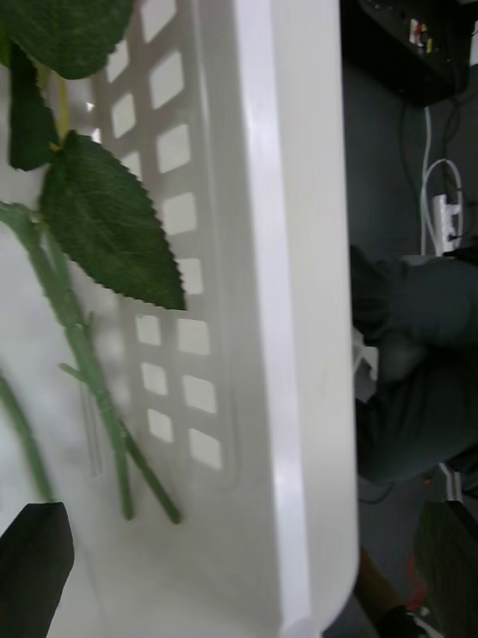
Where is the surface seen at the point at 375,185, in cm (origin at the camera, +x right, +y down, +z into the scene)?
(55.4, -52.5, 152.1)

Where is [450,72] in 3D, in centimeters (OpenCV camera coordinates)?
(83.2, -95.4, 148.7)

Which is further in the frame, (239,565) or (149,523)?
(149,523)

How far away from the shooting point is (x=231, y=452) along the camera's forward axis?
0.519 feet

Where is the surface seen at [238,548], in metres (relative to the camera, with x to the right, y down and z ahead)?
(0.002, 0.097, 0.165)

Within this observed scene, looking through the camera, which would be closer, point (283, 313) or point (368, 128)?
point (283, 313)

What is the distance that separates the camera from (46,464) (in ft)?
0.627

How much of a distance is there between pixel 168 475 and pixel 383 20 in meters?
1.565

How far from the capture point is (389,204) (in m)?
1.575

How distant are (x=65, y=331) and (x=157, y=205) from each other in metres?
0.076

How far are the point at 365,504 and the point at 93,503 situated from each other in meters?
1.667

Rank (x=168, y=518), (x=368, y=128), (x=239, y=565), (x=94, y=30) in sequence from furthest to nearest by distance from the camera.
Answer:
1. (x=368, y=128)
2. (x=168, y=518)
3. (x=239, y=565)
4. (x=94, y=30)

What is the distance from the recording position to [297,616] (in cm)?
15.2

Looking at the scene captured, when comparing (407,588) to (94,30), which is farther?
(407,588)

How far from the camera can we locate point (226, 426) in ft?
0.518

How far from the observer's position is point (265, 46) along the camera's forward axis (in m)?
0.127

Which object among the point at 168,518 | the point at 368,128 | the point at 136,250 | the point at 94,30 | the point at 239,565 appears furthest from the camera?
the point at 368,128

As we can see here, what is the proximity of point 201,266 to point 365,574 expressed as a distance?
0.467m

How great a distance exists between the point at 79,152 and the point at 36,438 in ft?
0.457

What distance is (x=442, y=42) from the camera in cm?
144.2

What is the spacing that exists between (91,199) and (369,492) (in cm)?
178.1

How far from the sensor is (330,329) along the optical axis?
1.065 ft

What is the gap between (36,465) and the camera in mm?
186
